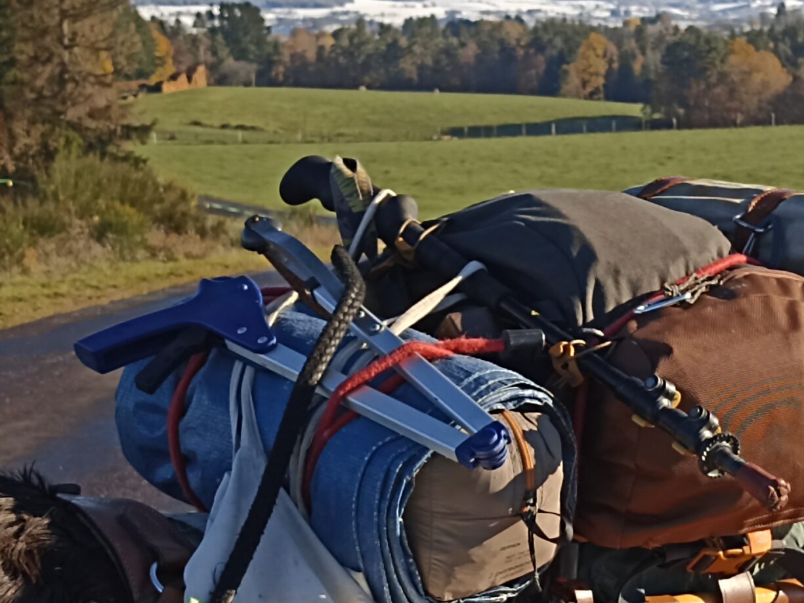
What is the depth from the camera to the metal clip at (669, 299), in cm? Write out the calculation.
Edge pixels: (634, 309), (705, 291)
Real size across the view ≈ 11.6 cm
Size in the image = √((705 - 634)² + (309 - 291)²) = 73 px
Focal length ≈ 1510 px
Distance = focal length × real size / size in the image = 1510 × 11.6 / 73 = 239.9 cm
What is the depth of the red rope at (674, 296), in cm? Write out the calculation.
Edge pixels: (603, 335), (749, 257)
Real size across the view ≈ 27.7 cm
Size in the image = √((749 - 603)² + (335 - 257)²) = 166 px
Distance = focal length × real size / size in the image = 1510 × 27.7 / 166 = 252.0 cm
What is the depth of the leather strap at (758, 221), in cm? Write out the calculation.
Edge pixels: (778, 188), (734, 252)
Real size across the view ≈ 14.4 cm
Size in the image = √((778 - 734)² + (252 - 188)²) = 78 px
Distance = focal length × real size / size in the image = 1510 × 14.4 / 78 = 278.8 cm
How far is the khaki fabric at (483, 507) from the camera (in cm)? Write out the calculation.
Edge pixels: (502, 411), (502, 585)
Real size across the view ≈ 24.8 cm
Size in the image = 585 - 411 = 174 px
Distance = focal length × real size / size in the image = 1510 × 24.8 / 174 = 215.2 cm
